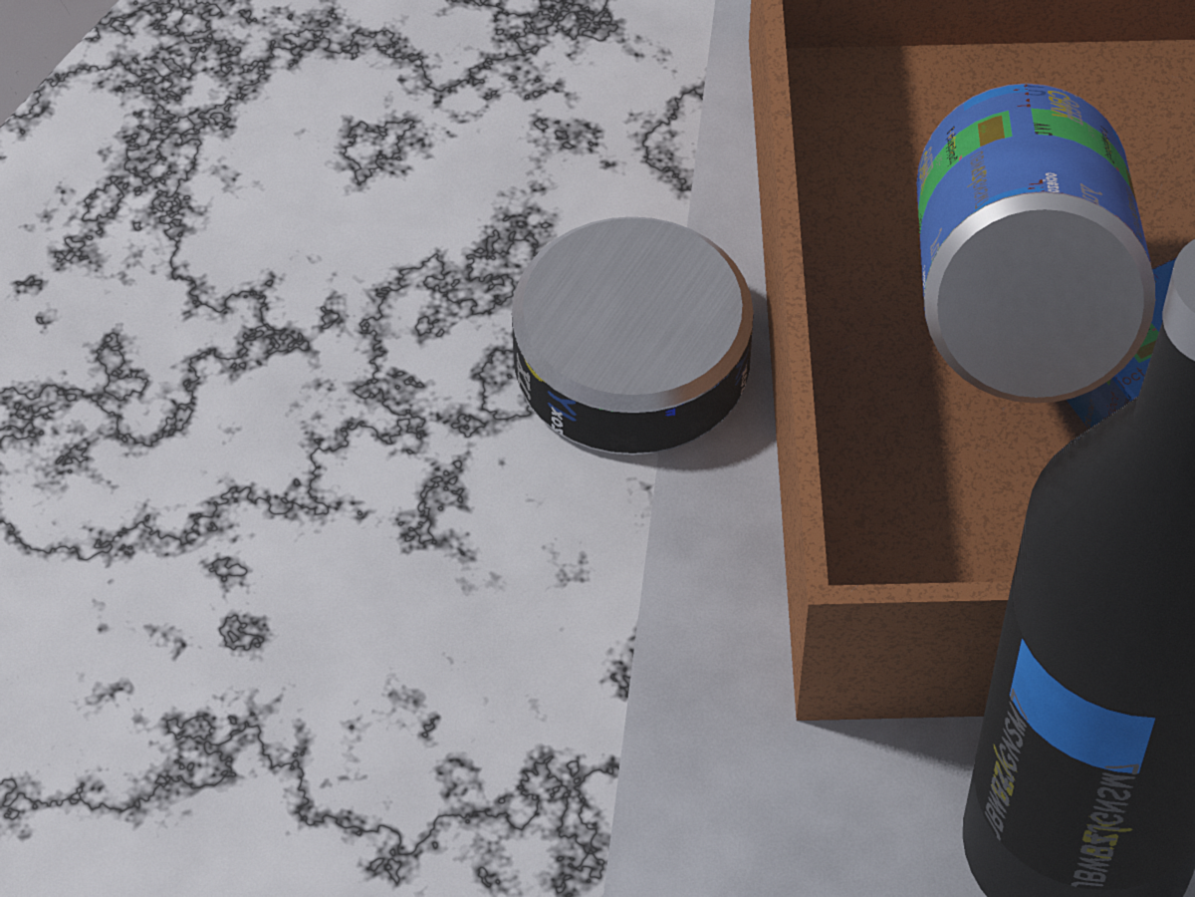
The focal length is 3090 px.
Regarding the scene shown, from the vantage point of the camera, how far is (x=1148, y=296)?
0.99 meters

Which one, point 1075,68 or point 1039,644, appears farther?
point 1075,68

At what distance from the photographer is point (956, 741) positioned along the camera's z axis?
1.03 m

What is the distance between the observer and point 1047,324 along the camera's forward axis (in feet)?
3.27

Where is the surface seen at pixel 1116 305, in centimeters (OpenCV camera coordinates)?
(16.7, -4.6, 99.2)

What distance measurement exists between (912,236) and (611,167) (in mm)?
117

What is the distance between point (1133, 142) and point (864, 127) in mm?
101

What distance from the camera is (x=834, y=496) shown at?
1.08 m

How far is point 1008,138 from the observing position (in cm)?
102.8

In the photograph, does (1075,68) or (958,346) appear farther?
(1075,68)

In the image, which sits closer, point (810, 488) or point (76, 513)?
point (810, 488)

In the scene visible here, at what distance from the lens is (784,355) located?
1.05 meters

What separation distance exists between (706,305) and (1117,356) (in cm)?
15.6

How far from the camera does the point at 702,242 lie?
1.10m

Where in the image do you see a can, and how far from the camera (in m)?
(631, 335), 1.077 m

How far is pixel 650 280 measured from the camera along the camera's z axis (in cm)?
109.1

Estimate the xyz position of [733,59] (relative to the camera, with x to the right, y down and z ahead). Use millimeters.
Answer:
(52, -150, 1194)

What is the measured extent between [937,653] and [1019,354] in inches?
3.95
